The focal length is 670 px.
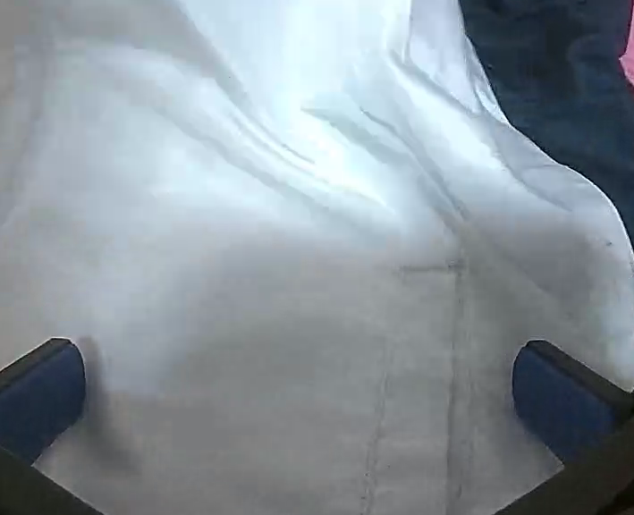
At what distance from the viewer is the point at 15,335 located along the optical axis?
14.5 centimetres

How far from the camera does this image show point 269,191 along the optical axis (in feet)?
0.564

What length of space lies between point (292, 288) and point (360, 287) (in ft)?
0.052

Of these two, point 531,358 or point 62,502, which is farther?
point 531,358

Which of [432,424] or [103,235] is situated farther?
[103,235]

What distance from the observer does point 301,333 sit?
5.86 inches

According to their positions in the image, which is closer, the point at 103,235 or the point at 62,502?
the point at 62,502

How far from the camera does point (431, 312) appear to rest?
15.2 centimetres

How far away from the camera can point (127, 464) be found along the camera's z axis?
129 millimetres

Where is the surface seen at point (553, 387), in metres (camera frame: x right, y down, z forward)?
(0.041, 0.023, 0.111)

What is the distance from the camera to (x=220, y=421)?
0.454ft

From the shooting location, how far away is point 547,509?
6.5cm

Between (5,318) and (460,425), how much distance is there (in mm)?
106

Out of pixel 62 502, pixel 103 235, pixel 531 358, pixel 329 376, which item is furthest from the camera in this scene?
pixel 103 235

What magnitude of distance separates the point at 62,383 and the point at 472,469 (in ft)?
0.262

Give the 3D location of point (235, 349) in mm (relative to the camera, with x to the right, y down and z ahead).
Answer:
(-18, 20, 146)

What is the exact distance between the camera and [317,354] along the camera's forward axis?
5.73 inches

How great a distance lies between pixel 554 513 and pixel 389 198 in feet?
0.363

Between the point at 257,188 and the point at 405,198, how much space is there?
3.8 cm

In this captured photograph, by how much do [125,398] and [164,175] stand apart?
6.4 cm

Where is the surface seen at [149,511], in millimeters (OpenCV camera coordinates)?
(-32, 50, 120)

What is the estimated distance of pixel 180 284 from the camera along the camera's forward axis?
0.515 ft

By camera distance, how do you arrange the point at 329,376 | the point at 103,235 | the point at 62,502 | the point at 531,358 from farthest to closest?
the point at 103,235 > the point at 329,376 > the point at 531,358 > the point at 62,502
